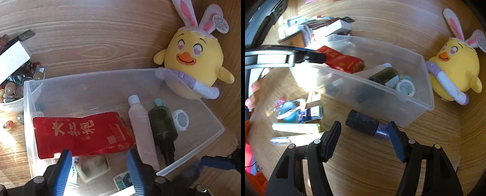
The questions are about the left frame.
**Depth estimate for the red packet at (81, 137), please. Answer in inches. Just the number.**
6.3

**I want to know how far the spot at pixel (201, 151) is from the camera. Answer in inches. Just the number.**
9.2

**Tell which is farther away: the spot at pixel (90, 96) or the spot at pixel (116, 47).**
spot at pixel (116, 47)

